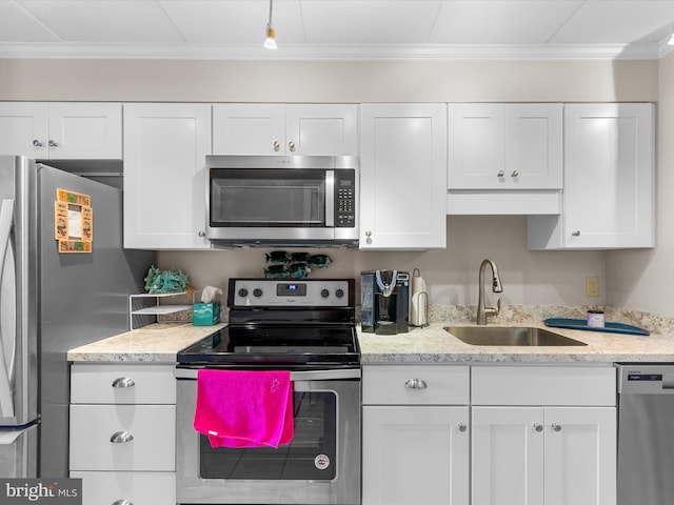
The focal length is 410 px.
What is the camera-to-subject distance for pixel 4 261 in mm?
1469

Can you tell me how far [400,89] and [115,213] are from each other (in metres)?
1.60

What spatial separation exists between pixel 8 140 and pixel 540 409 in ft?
9.30

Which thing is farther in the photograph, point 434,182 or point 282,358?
point 434,182

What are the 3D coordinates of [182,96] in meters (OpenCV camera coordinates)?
(-0.81, -0.82, 2.13)

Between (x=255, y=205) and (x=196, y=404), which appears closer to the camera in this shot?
(x=196, y=404)

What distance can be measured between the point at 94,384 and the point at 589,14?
107 inches

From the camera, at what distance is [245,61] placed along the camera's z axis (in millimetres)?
2156

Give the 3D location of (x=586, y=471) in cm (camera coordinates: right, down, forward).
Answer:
(103, 91, 168)

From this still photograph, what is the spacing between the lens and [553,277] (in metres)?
2.45

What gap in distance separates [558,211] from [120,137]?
90.8 inches

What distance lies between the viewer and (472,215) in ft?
7.54

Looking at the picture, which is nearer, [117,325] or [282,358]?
[282,358]

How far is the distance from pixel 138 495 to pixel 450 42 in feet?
8.37

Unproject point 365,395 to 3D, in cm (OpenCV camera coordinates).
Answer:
(12, 59, 170)

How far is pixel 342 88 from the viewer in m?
2.14

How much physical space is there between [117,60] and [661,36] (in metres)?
2.78

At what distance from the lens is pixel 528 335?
230cm

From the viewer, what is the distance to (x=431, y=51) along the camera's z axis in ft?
7.01

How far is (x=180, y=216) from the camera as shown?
2.12 meters

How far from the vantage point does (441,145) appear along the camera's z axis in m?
2.09
